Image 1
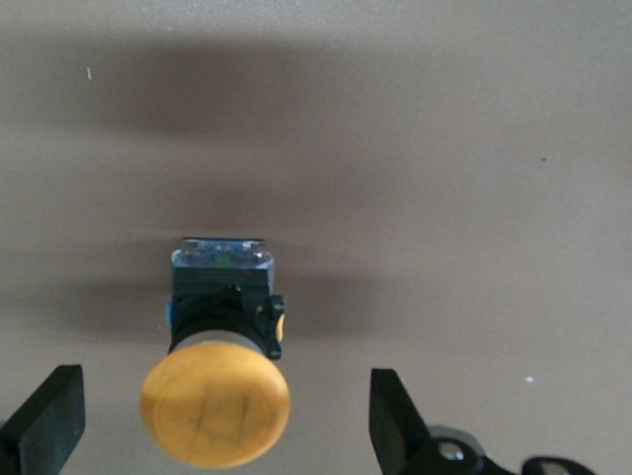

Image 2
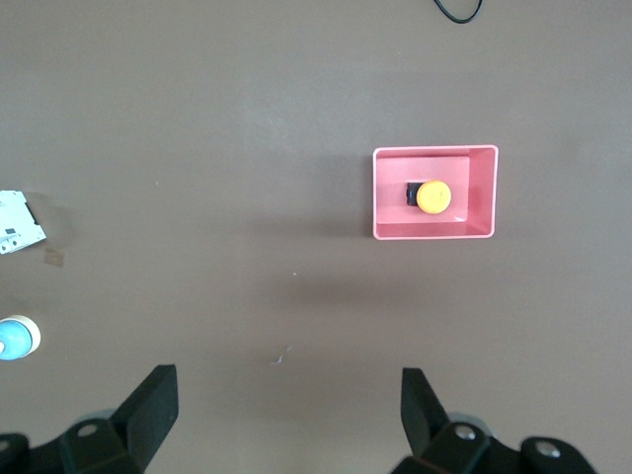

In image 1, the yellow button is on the left.
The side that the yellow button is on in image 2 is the right.
